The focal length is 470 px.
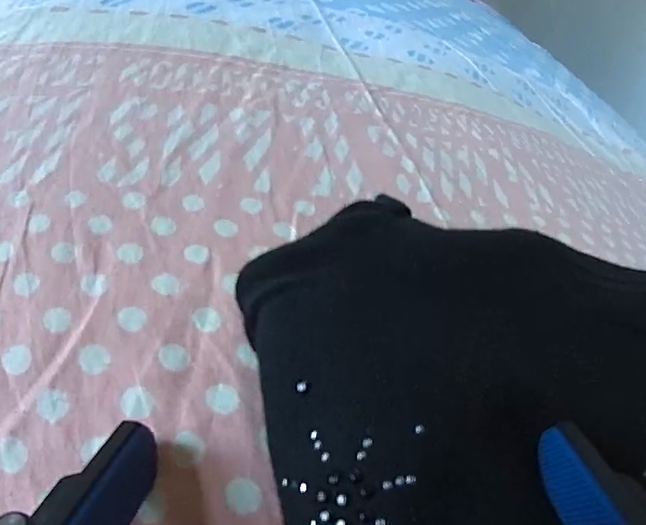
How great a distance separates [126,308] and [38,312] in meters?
0.030

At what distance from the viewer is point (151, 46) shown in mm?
275

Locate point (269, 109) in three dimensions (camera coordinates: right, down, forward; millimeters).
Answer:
(-32, -90, 262)

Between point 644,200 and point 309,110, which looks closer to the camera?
point 309,110

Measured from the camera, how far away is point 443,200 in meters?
0.248

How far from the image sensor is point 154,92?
0.780 ft

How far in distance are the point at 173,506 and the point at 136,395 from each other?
34 millimetres

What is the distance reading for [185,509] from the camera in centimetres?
10.2

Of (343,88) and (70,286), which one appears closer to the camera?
(70,286)

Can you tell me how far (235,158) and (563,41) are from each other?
2234 mm

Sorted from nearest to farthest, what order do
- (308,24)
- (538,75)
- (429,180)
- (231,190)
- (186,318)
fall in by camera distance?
(186,318)
(231,190)
(429,180)
(308,24)
(538,75)

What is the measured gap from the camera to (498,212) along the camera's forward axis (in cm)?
25.8

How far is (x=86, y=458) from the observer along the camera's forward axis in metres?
0.102

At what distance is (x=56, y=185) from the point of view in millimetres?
167

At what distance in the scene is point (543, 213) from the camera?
10.90 inches

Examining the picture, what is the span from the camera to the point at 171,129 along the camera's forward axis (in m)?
0.217

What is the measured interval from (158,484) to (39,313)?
65 millimetres

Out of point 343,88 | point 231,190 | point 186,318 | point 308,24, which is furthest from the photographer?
point 308,24

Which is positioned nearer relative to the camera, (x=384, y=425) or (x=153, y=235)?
(x=384, y=425)

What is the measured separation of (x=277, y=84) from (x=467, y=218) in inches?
5.84

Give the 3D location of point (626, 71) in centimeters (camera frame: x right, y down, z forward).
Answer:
(122.2, -81.0, 149.1)

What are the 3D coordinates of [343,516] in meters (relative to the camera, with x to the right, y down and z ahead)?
(0.005, 0.063, 0.104)

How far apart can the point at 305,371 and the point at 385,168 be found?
0.154 m
